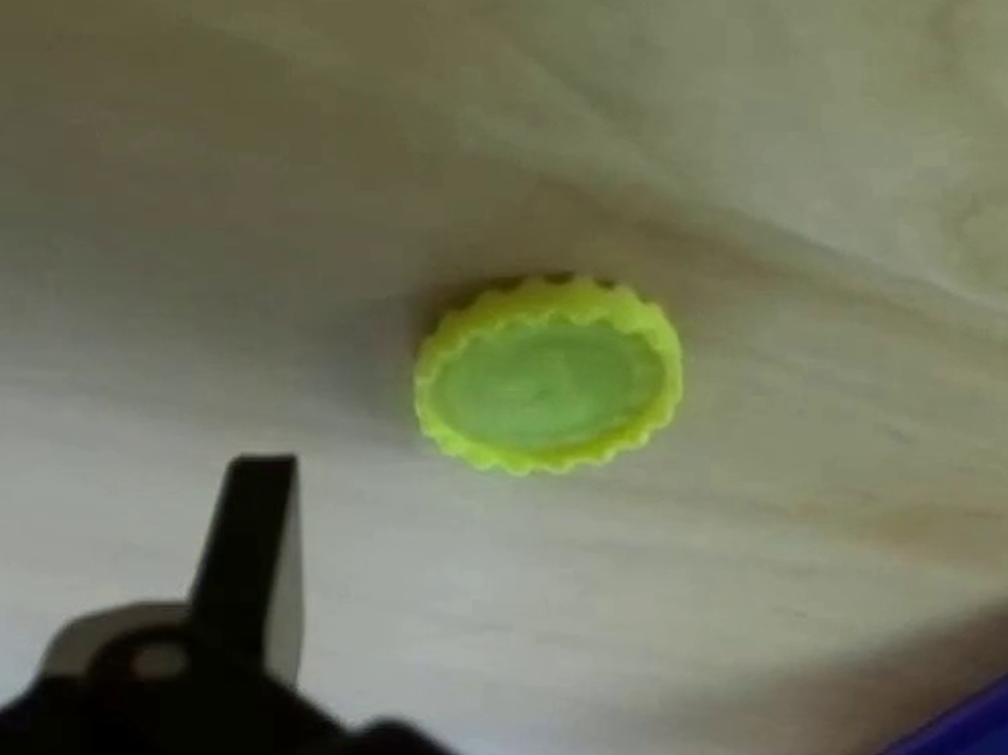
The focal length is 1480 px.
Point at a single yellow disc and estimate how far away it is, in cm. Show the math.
Position in the image: (551, 377)
Endpoints: (411, 374), (685, 374)
Size in pixels = 685 - 411 = 274 px
Real size ≈ 3.2 cm
Depth = focal length · real size / size in pixels = 1480 · 3.2 / 274 = 17.3 cm
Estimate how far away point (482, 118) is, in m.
0.148
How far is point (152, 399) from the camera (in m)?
0.182
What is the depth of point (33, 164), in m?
0.150
